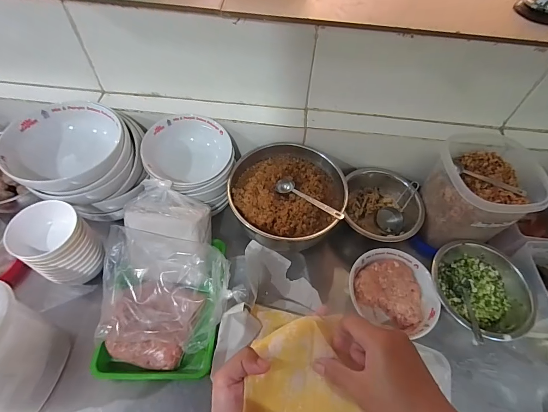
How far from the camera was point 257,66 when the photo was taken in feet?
1.815

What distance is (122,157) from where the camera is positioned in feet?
1.711

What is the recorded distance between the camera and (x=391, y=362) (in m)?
0.278

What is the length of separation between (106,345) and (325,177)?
1.484ft

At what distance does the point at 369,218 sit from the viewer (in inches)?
24.79

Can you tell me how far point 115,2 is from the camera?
482mm

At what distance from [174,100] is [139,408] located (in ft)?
1.726

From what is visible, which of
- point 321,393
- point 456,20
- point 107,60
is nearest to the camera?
point 321,393

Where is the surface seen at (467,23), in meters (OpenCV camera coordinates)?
(0.311, -0.292, 0.480)

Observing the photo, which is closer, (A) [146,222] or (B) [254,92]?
(A) [146,222]

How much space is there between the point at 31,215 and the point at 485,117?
814 mm

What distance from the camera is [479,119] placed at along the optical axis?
0.612 metres

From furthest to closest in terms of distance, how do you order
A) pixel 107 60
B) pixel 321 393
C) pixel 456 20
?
pixel 107 60 > pixel 456 20 > pixel 321 393

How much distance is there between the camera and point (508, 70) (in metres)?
0.525

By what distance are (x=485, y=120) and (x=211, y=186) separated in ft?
1.821

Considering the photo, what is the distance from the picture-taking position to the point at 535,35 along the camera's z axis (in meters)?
0.463

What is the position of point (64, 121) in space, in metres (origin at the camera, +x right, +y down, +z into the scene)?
(-0.352, -0.143, 0.537)

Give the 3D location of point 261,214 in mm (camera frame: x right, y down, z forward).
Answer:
(-20, 13, 541)

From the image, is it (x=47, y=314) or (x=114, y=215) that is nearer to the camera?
(x=47, y=314)

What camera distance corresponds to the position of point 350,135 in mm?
594

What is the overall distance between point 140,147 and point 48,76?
0.466 meters

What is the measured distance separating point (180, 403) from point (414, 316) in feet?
1.274

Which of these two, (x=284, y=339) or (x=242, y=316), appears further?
(x=242, y=316)
